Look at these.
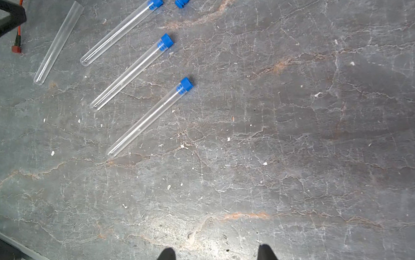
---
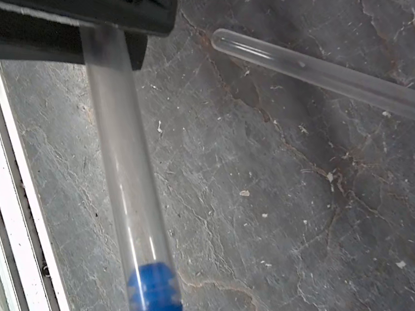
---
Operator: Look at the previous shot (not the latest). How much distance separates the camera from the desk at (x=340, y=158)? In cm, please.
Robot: 22.4 centimetres
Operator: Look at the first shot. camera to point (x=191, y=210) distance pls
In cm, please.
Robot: 26.7 centimetres
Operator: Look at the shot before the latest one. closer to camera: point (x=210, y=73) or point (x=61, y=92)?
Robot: Point (x=210, y=73)
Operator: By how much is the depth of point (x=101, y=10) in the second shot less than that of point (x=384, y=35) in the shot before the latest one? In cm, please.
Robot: 13.2 centimetres
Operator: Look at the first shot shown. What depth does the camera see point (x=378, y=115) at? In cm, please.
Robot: 21.9 centimetres
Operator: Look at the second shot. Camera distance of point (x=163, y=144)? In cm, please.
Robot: 24.5 centimetres
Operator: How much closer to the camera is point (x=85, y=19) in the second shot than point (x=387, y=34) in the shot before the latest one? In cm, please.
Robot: 13.1 centimetres
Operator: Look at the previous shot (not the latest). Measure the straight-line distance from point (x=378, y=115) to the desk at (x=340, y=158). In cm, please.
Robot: 5.7 centimetres
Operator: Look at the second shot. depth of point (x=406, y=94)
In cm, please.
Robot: 22.7 centimetres
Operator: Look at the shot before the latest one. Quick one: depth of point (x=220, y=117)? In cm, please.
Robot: 27.5 centimetres
